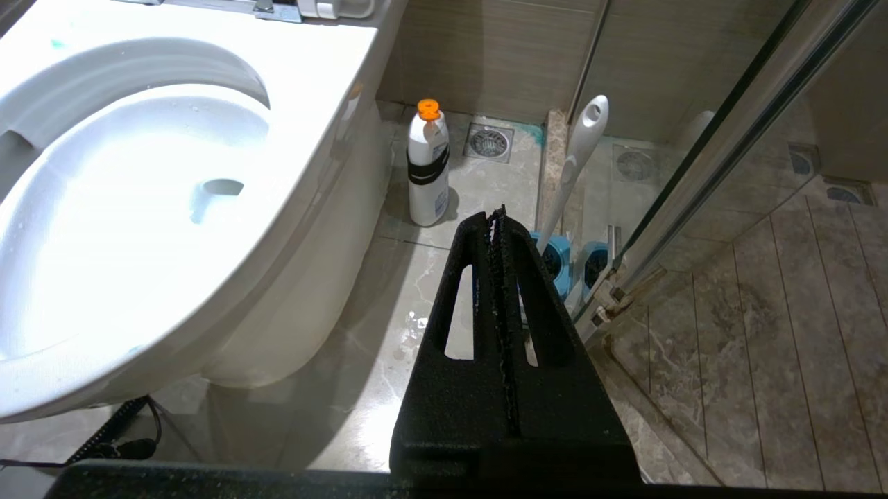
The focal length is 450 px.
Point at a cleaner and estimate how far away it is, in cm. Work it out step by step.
Location: (427, 165)
Edge pixels: (407, 162), (448, 162)
Size in the image = 448 - 407 = 41 px
Real size ≈ 6.8 cm
Distance = focal length × real size / size in the image = 450 × 6.8 / 41 = 74.6 cm
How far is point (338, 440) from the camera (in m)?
0.662
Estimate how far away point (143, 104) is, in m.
0.552
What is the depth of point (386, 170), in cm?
88.8
